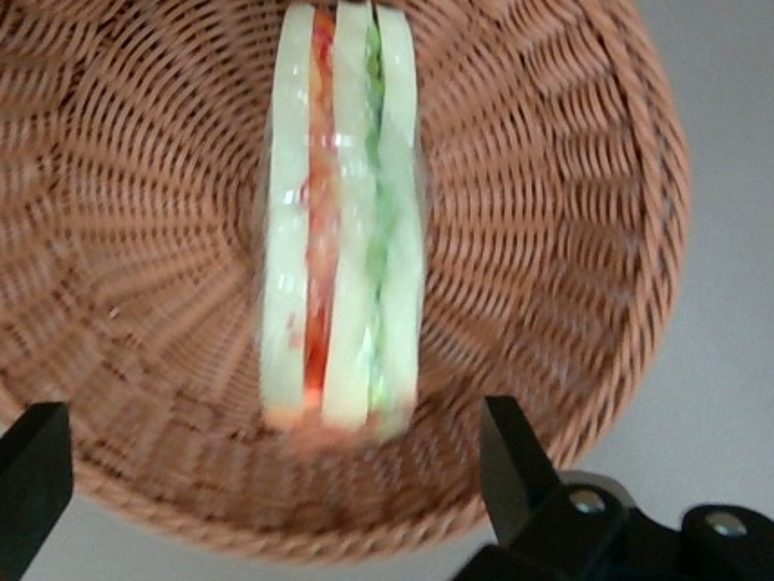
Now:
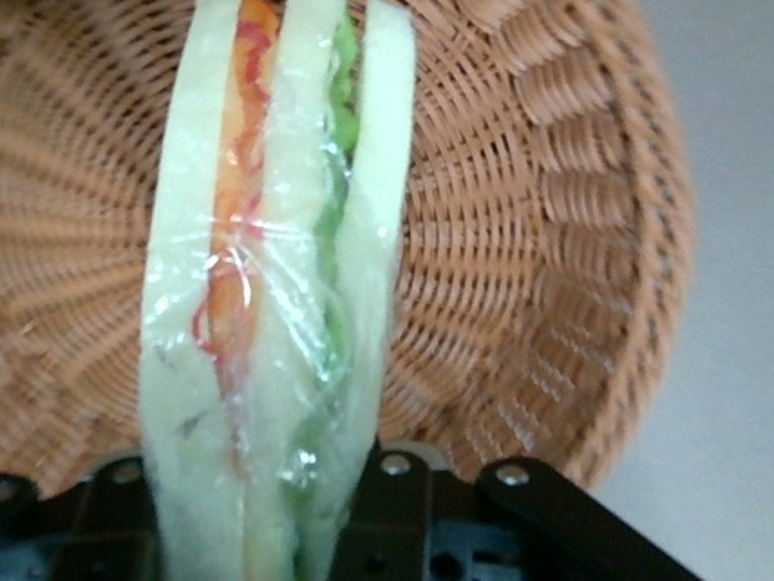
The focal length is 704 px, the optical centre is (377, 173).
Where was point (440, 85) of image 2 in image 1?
[461, 69]
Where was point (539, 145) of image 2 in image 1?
[551, 113]
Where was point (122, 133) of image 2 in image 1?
[187, 132]
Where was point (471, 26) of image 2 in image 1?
[482, 14]
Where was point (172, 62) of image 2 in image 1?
[227, 68]
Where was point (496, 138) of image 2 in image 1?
[513, 111]
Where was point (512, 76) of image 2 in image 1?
[522, 55]
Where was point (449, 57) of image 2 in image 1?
[466, 43]
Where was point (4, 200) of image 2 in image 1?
[88, 199]
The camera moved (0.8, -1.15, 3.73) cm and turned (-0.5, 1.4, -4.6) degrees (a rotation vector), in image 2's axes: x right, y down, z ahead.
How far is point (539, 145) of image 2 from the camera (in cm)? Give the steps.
Same point in image 1: (551, 113)
Lens distortion: small
With the camera's turn undone = (551, 113) rotated by (0.5, -1.4, 4.6) degrees = (537, 121)
Shift in y = 121 - 145 = -24 px
Pixels from centre = 121 - 173 = -52 px
Depth = (focal length × move down - pixels from centre × move ahead) / shift = (704 × (-1.15) - (-52) × 3.73) / (-24) = (-809.6 - (-193.96)) / (-24) = -615.64 / (-24) = 25.7 cm
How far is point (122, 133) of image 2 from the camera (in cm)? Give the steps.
Same point in image 1: (187, 132)
Lens distortion: small
With the camera's turn undone = (187, 132) rotated by (0.5, -1.4, 4.6) degrees = (172, 110)
Shift in x = 172 - 122 = 50 px
Pixels from centre = 172 - 377 = -205 px
Depth = (focal length × move right - pixels from centre × move ahead) / shift = (704 × 0.8 - (-205) × 3.73) / 50 = (563.2 - (-764.65)) / 50 = 1327.85 / 50 = 26.6 cm
